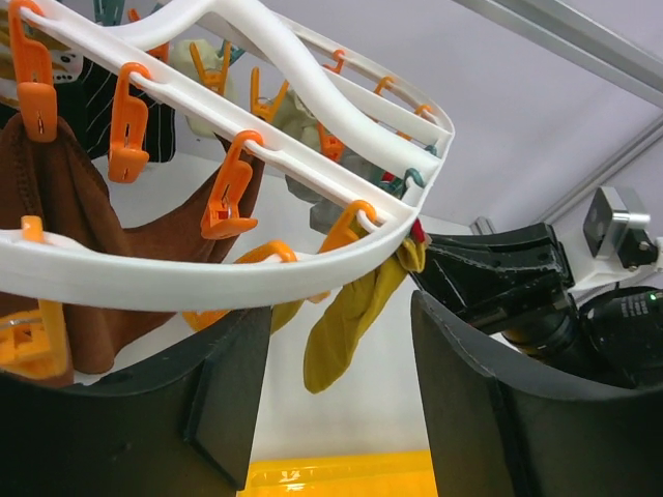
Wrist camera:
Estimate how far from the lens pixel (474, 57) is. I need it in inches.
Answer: 25.8 inches
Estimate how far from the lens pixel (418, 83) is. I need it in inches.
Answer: 26.7 inches
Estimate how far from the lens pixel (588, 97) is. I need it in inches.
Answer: 29.9 inches
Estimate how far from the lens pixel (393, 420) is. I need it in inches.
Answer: 23.5 inches
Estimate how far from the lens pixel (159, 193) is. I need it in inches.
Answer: 24.9 inches
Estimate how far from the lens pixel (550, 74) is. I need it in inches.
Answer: 27.7 inches
